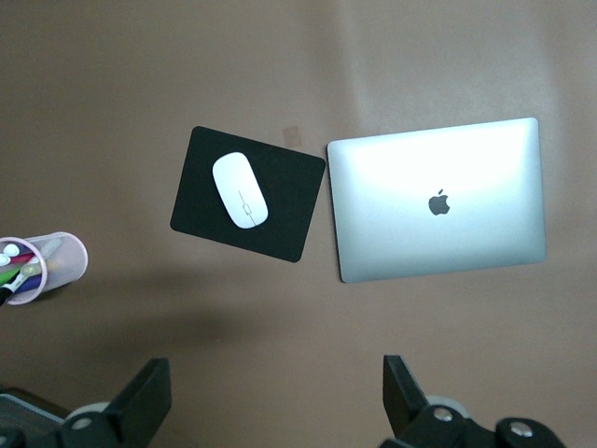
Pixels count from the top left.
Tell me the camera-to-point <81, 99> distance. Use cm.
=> 54
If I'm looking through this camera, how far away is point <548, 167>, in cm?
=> 52
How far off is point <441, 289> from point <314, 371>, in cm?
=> 23
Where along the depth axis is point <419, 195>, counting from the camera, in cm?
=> 52
